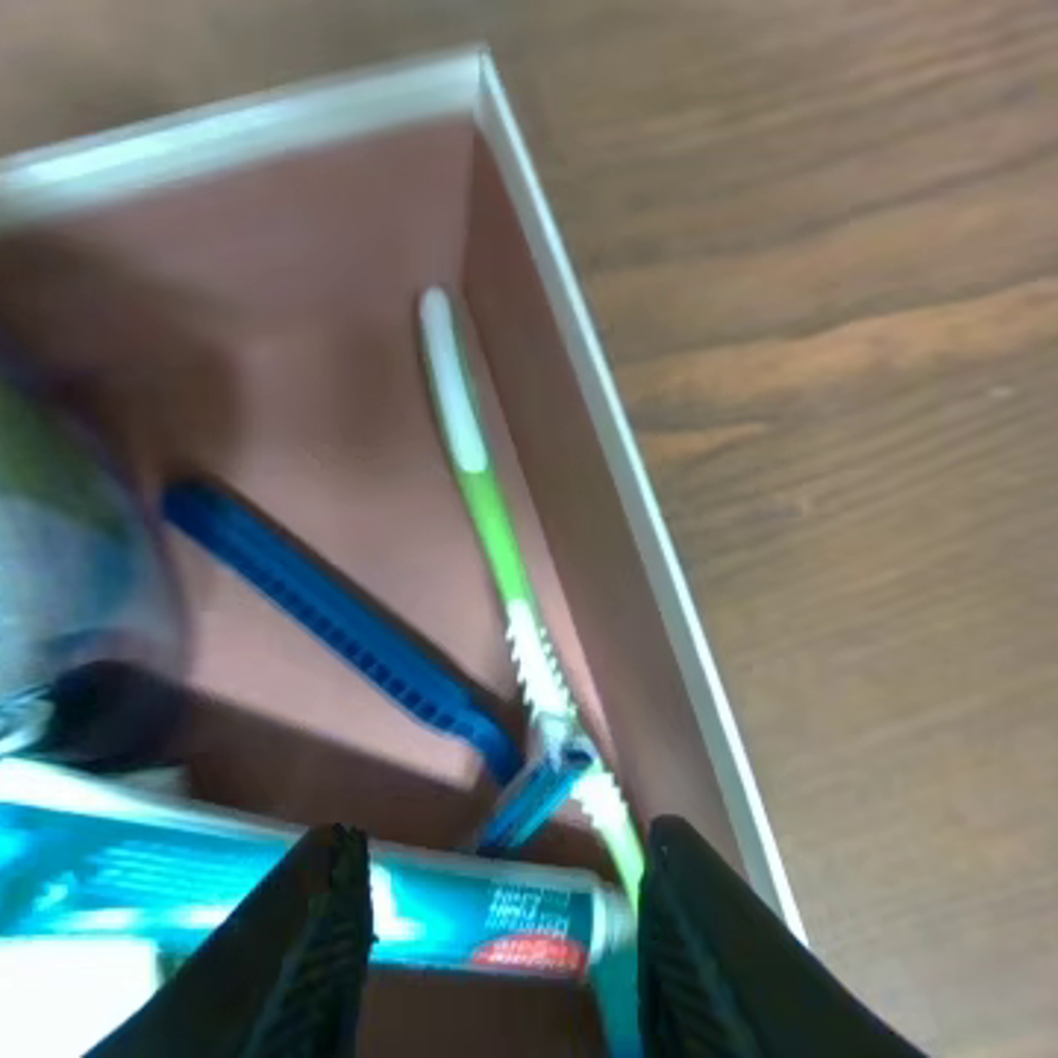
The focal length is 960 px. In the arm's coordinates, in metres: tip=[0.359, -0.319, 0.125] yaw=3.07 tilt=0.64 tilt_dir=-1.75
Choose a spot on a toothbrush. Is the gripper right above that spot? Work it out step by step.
Toothbrush: at (536, 659)
Going straight down, the gripper lands at: (431, 778)
Error right in the picture ≈ 0.022 m
Error up in the picture ≈ 0.027 m
Picture right, in the arm's axes = (cos(yaw), sin(yaw)) = (cos(3.07), sin(3.07)) = (-0.997, 0.072)
Picture up, in the arm's axes = (-sin(yaw), cos(yaw)) = (-0.072, -0.997)
Move = error right × picture right + error up × picture up = 0.022 × (-0.997, 0.072) + 0.027 × (-0.072, -0.997) = (-0.024, -0.025) m
New position = tip + move = (0.359, -0.319) + (-0.024, -0.025) = (0.335, -0.344) m
Length of the move = √((-0.024)² + (-0.025)²) = 0.035 m
Lined up (within 0.02 m)? 0.035 ≥ 0.02, so no
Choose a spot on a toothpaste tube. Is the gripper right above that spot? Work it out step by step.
Toothpaste tube: at (104, 865)
Going straight down, the gripper lands at: (431, 778)
Error right in the picture ≈ -0.062 m
Error up in the picture ≈ -0.014 m
Picture right, in the arm's axes = (cos(yaw), sin(yaw)) = (cos(3.07), sin(3.07)) = (-0.997, 0.072)
Picture up, in the arm's axes = (-sin(yaw), cos(yaw)) = (-0.072, -0.997)
Move = error right × picture right + error up × picture up = -0.062 × (-0.997, 0.072) + (-0.014) × (-0.072, -0.997) = (0.063, 0.009) m
New position = tip + move = (0.359, -0.319) + (0.063, 0.009) = (0.422, -0.310) m
Length of the move = √(0.063² + 0.009²) = 0.064 m
Lined up (within 0.02 m)? 0.064 ≥ 0.02, so no
